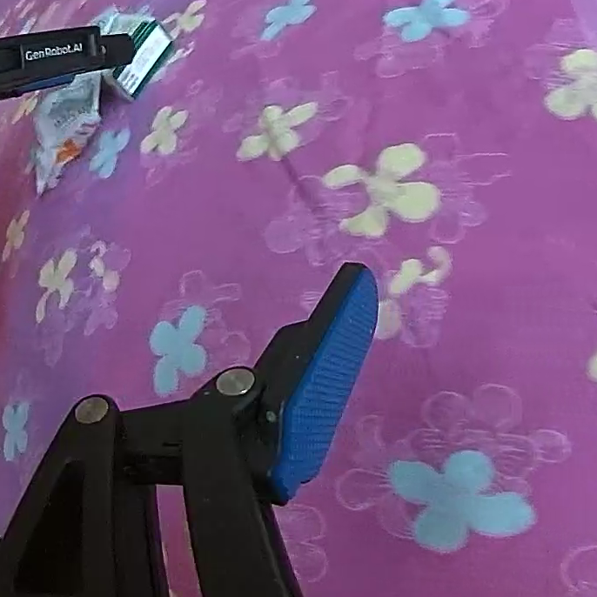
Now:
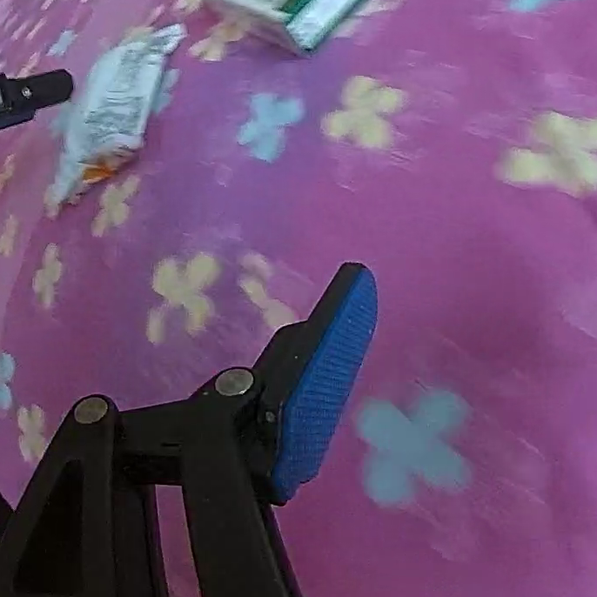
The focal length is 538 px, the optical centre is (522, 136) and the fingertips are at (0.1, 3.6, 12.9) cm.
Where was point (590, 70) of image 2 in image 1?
[300, 72]
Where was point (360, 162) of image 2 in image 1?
[160, 165]
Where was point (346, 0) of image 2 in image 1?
[158, 53]
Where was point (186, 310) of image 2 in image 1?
[59, 292]
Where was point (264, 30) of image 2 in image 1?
[106, 84]
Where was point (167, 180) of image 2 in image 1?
[46, 208]
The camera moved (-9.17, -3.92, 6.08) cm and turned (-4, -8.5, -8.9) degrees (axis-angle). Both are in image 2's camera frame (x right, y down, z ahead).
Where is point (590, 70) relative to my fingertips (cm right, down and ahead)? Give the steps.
Same point in image 1: (300, 72)
Lens distortion: too large to triangulate
Depth ~ 20.5 cm
Right of the camera = (x - centre x) * depth / focal length = (590 - 522) * 20.5 / 538 = 2.6 cm
Down from the camera = (y - centre y) * depth / focal length = (70 - 136) * 20.5 / 538 = -2.5 cm
Offset = (right, down, depth) - fingertips = (2.6, -2.5, 20.5) - (0.1, 3.6, 12.9) = (2.5, -6.1, 7.6) cm
If I closed now, would that point be between the fingertips? no
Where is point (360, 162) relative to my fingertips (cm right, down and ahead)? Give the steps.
Same point in image 1: (160, 165)
Lens distortion: too large to triangulate
Depth ~ 20.5 cm
Right of the camera ~ -6.4 cm
Down from the camera ~ 1.0 cm
Offset = (right, down, depth) - fingertips = (-6.4, 1.0, 20.5) - (0.1, 3.6, 12.9) = (-6.5, -2.6, 7.6) cm
If I closed now, would that point be between the fingertips? no
